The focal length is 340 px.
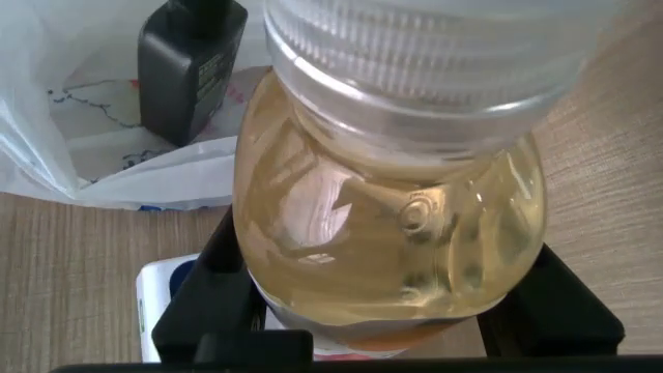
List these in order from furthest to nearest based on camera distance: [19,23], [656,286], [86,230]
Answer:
[656,286], [86,230], [19,23]

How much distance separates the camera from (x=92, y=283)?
0.197m

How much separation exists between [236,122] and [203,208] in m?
0.081

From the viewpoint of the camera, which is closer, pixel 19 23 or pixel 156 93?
pixel 19 23

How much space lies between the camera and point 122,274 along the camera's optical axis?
8.09 inches

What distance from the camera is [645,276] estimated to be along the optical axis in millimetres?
252

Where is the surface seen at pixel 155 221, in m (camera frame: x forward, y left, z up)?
(0.226, 0.117, -0.024)

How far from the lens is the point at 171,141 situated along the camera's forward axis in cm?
25.0

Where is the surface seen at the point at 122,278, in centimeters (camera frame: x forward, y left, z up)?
(20.4, 12.7, -5.7)

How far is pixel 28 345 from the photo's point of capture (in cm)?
17.4

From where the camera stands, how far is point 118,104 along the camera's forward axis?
24.8cm

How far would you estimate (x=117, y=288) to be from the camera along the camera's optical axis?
20.1cm

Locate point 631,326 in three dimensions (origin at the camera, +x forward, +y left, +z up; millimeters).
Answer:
(256, -234, -110)

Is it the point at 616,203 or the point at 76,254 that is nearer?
the point at 76,254

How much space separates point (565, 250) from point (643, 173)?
0.273 feet

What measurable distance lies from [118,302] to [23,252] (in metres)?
0.058

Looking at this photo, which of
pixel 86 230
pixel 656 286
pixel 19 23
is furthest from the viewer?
pixel 656 286

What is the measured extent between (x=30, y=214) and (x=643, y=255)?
422 millimetres

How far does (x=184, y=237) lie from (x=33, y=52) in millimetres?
134

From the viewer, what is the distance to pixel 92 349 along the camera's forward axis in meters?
0.185

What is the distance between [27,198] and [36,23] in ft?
0.331

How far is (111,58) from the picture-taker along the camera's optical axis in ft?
0.818
